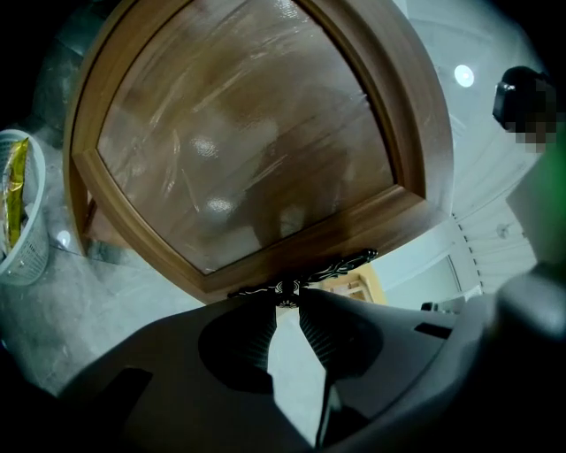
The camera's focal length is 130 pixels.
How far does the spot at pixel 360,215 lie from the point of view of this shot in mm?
approx. 95 millimeters
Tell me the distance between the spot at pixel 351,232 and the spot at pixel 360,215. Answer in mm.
approx. 15 millimeters
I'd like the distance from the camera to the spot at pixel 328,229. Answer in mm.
approx. 101 millimeters
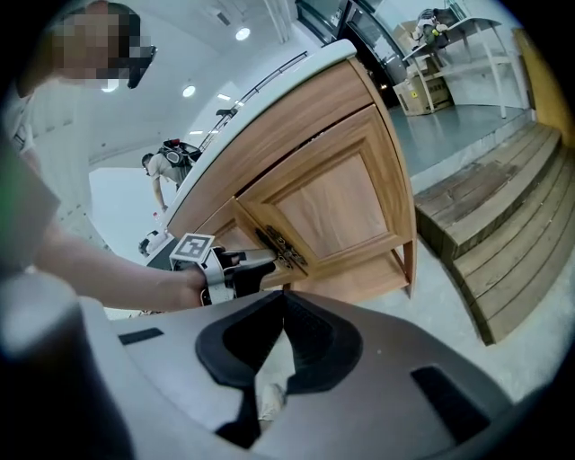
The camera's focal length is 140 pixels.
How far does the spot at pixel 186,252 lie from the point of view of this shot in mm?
approx. 196 millimeters
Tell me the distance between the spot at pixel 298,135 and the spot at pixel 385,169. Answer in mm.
approx. 149 millimeters
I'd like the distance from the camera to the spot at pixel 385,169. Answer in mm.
approx. 182 millimeters
